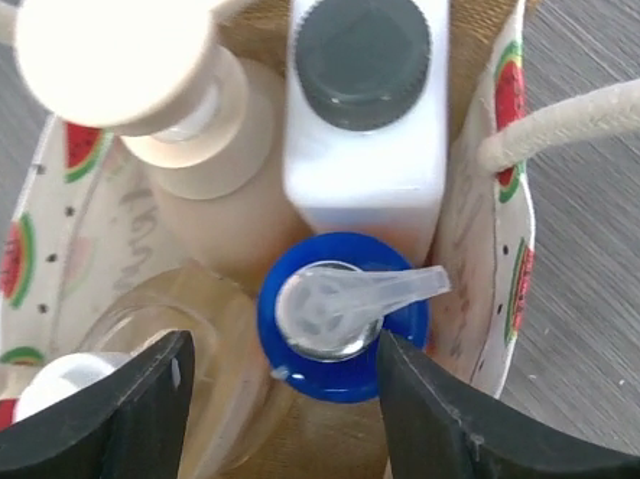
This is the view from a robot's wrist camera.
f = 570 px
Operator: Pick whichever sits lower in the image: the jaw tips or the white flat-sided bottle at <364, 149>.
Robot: The jaw tips.
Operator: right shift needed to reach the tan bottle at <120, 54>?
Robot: No.
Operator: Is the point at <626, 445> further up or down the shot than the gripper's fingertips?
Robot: Down.
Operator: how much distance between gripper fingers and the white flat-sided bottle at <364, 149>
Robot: About 5.8 centimetres.
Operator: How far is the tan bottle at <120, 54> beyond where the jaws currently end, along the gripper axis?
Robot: About 3.6 centimetres.
